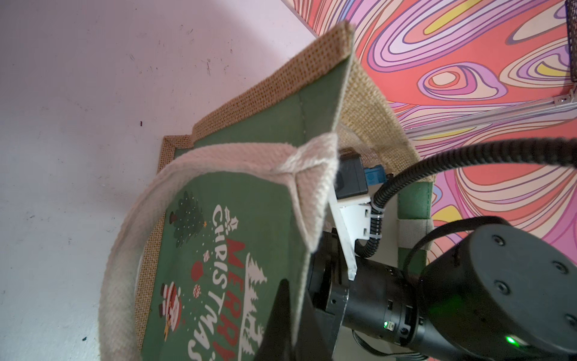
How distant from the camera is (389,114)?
0.131 metres

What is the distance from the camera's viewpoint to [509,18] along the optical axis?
0.417m

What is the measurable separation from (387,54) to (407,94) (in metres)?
0.185

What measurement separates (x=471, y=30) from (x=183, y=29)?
0.591 metres

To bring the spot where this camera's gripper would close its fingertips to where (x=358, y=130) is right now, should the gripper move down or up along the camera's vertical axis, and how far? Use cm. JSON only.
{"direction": "up", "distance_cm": 8.3}

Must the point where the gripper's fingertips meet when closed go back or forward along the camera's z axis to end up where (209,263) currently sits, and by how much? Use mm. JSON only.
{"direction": "forward", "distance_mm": 48}

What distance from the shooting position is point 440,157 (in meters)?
0.110

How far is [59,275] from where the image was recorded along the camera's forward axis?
0.585 feet

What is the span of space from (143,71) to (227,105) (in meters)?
0.165

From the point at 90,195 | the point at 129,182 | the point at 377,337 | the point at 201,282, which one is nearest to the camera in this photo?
the point at 201,282

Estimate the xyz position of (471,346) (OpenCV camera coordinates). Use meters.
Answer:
(0.112, 0.096, 0.123)

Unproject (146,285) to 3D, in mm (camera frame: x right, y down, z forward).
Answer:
(-149, 104, 210)

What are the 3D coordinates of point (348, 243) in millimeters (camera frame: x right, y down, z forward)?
(47, 48, 158)

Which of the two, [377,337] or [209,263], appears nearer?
[209,263]

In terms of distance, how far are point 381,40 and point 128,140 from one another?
0.566m

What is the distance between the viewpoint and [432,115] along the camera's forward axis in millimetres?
740

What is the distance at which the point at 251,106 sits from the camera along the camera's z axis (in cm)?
12.5

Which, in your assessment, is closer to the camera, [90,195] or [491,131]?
[90,195]

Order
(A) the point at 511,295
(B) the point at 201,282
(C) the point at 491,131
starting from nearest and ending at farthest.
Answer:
(A) the point at 511,295 → (B) the point at 201,282 → (C) the point at 491,131

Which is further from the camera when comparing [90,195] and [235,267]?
[90,195]

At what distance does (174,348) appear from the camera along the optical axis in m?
0.152

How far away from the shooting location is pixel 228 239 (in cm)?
13.1

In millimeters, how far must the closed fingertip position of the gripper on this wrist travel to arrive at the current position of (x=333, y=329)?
91

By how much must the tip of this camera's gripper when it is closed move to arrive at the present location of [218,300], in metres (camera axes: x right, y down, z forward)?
(-0.044, 0.022, 0.032)

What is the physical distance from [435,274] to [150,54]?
348 millimetres

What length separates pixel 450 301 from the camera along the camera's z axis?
0.129 meters

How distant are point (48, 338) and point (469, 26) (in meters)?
0.795
